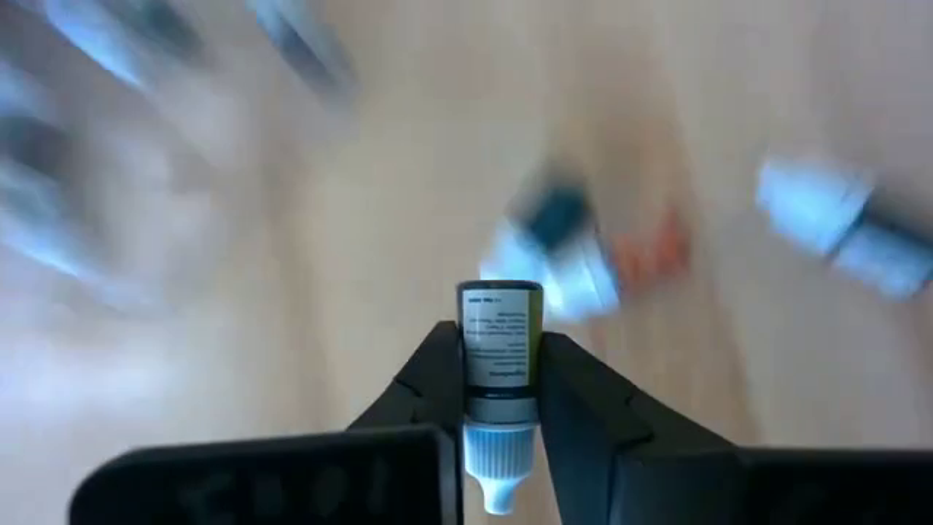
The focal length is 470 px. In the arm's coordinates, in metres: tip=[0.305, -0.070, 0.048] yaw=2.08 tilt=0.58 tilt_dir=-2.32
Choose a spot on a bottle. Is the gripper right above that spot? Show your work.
Bottle: pixel (500, 350)
Where the gripper would land: (531, 352)
Error right in the image ≈ 0.000 m
Error up in the image ≈ -0.001 m
Image right, in the arm's axes = (cos(yaw), sin(yaw)) = (cos(2.08), sin(2.08)) = (-0.487, 0.873)
Image up, in the arm's axes = (-sin(yaw), cos(yaw)) = (-0.873, -0.487)
Move = error right × image right + error up × image up = 0.000 × (-0.487, 0.873) + (-0.001) × (-0.873, -0.487) = (0.001, 0.000) m
Goal = tip + move = (0.305, -0.070) + (0.001, 0.000) = (0.306, -0.070) m
Length of the move = √(0.001² + 0.000²) = 0.001 m
Lined up (within 0.02 m)? 0.001 < 0.02, so yes
